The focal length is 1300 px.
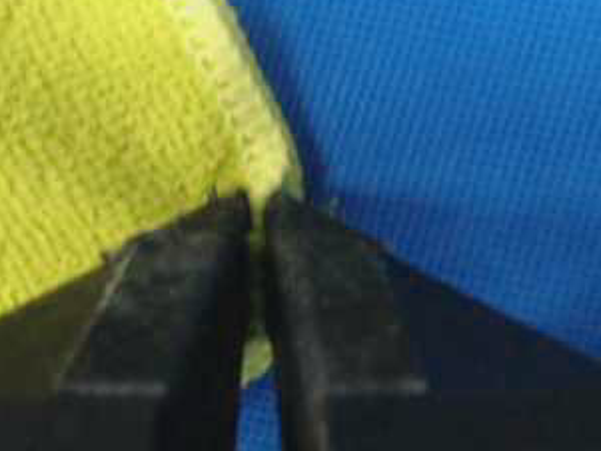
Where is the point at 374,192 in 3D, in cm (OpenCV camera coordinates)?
(0.9, -0.4, 15.8)

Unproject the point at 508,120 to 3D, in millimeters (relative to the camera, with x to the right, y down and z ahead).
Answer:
(25, -13, 158)

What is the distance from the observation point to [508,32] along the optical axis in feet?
0.519

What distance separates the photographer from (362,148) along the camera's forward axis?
0.158 meters

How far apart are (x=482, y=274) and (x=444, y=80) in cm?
2.4

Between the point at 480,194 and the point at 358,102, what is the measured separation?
0.019 m

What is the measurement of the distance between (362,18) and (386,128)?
0.014m

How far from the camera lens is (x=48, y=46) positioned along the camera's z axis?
6.58 inches

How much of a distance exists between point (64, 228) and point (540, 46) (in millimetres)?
64

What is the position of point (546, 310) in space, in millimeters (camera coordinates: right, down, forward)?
(30, 10, 159)

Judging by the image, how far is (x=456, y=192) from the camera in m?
0.158

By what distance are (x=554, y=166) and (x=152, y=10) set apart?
55 millimetres

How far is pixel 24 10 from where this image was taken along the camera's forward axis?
16.7 cm

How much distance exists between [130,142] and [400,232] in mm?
37

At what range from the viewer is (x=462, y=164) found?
0.519 ft

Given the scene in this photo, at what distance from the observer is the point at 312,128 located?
0.158m

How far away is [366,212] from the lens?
15.8 centimetres

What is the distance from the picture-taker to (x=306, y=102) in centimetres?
15.8
